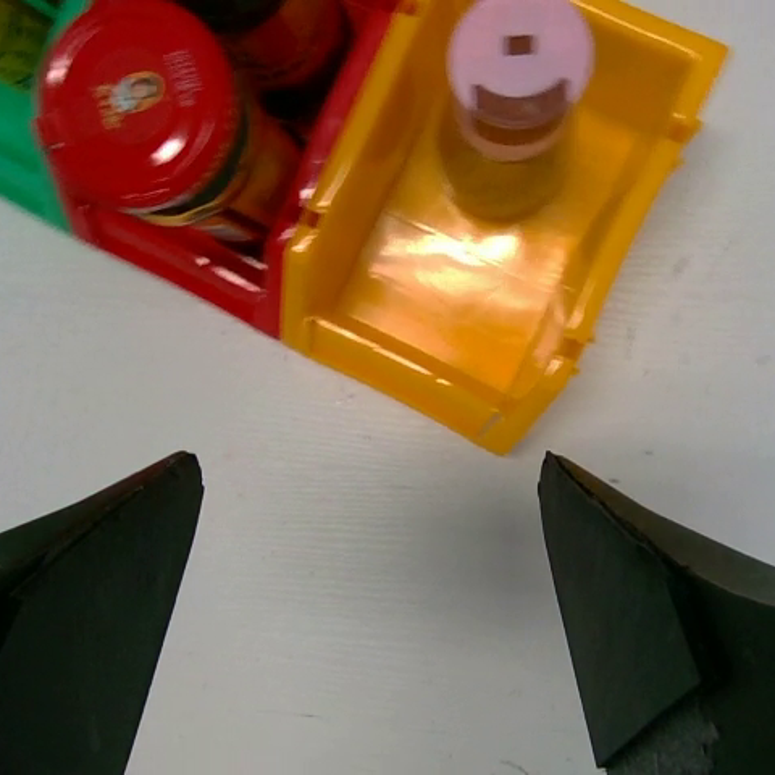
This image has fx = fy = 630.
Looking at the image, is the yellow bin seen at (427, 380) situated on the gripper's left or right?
right
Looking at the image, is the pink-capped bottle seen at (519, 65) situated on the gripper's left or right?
right
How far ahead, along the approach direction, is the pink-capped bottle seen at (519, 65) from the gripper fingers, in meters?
0.133 meters
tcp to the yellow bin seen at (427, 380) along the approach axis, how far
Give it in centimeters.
10.2 centimeters
